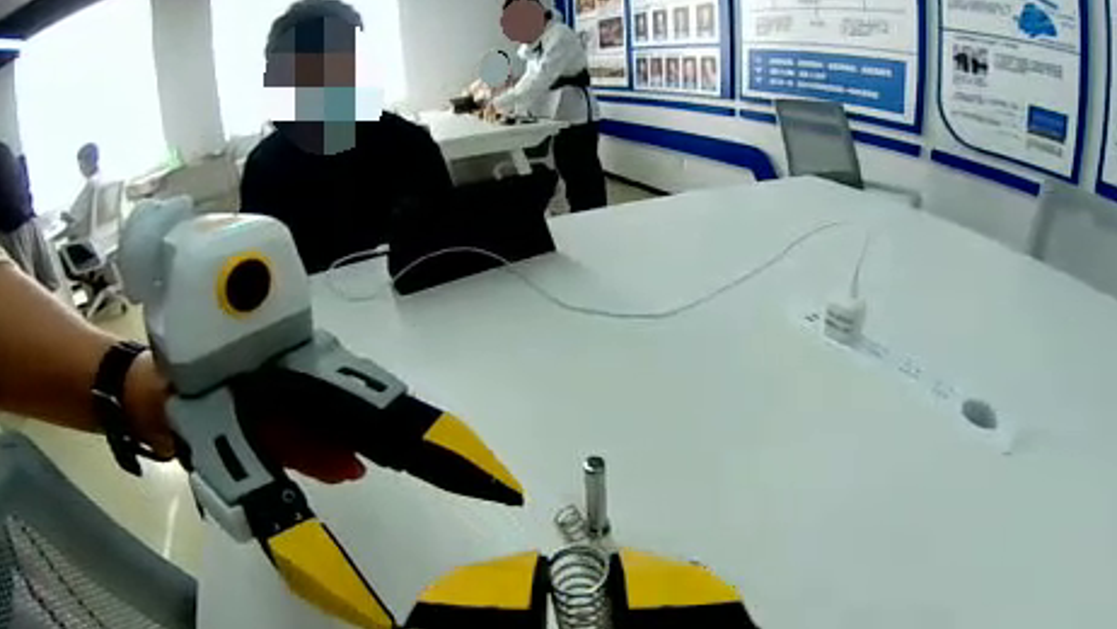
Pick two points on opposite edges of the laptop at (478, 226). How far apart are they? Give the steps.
Physical size ≈ 21.4 cm
Endpoints: (388, 253), (544, 207)
Size in pixels = √((544 - 388)² + (253 - 207)²) = 163 px
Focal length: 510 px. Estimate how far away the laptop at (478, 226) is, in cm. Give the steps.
Distance = focal length × physical size / size in pixels = 510 × 21.4 / 163 = 67.0 cm
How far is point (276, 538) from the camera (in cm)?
13.1
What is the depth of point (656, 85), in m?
3.401
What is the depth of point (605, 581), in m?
0.109
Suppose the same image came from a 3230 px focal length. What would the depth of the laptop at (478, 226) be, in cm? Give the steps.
Distance = focal length × physical size / size in pixels = 3230 × 21.4 / 163 = 424.1 cm
